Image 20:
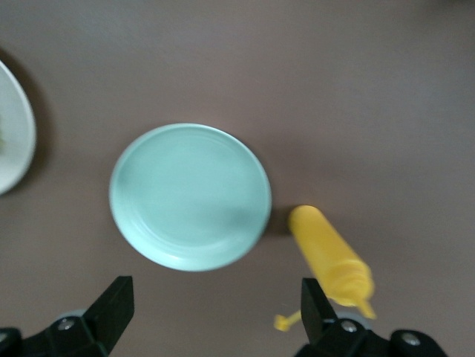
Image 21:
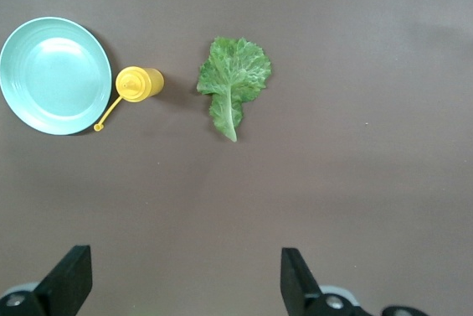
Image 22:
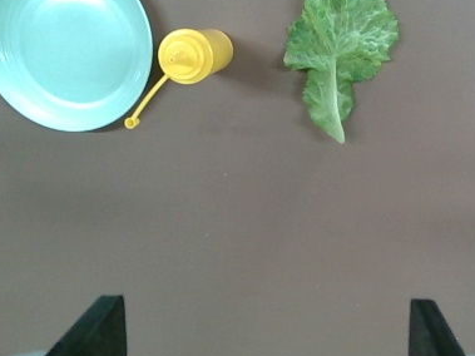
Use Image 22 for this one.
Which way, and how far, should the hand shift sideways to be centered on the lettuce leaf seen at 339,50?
Roughly 5.3 centimeters to the right for the lettuce leaf seen at 339,50.
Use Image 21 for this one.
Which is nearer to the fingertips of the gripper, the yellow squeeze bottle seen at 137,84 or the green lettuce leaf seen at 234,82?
It's the yellow squeeze bottle.
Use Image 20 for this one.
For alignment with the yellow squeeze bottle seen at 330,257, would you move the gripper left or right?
Right!
